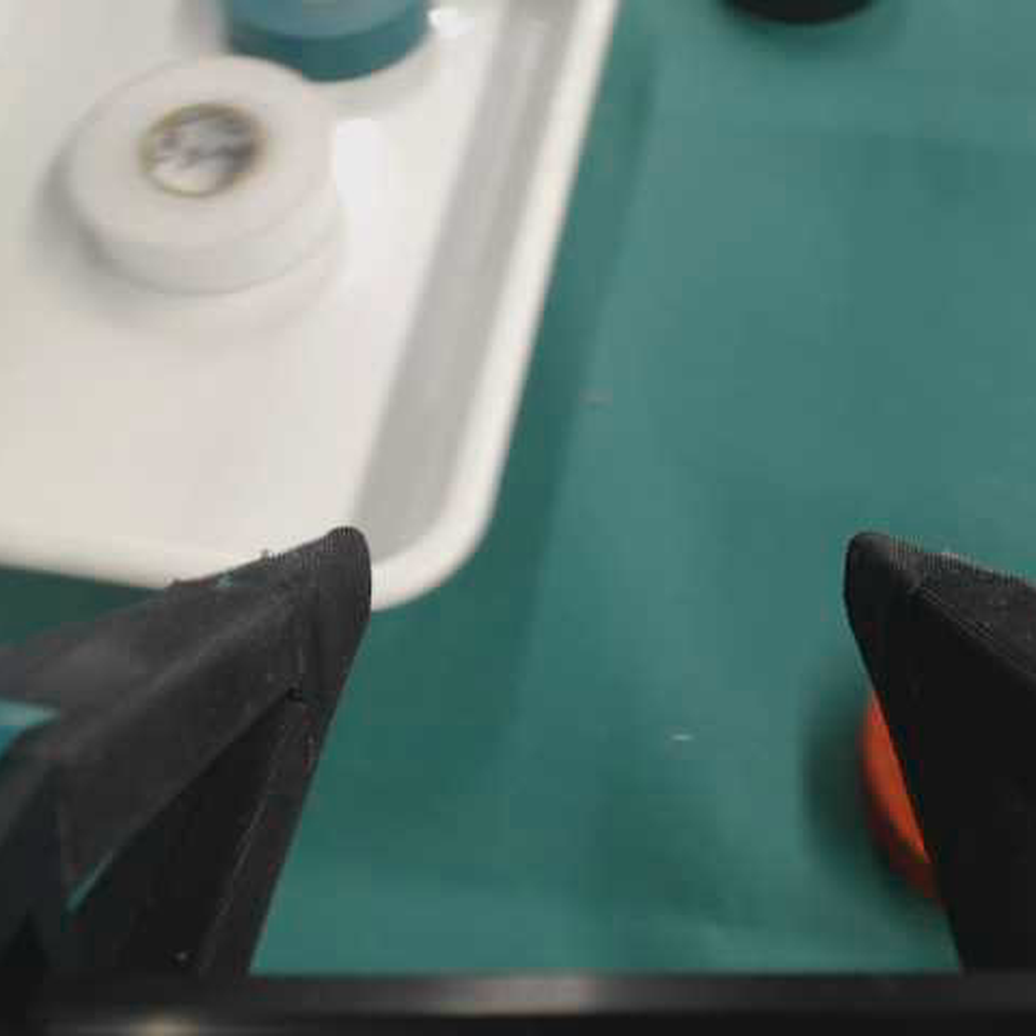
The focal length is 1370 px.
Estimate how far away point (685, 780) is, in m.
0.331
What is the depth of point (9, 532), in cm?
31.5
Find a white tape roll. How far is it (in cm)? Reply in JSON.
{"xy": [197, 171], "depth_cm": 40.3}
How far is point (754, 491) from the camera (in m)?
0.372
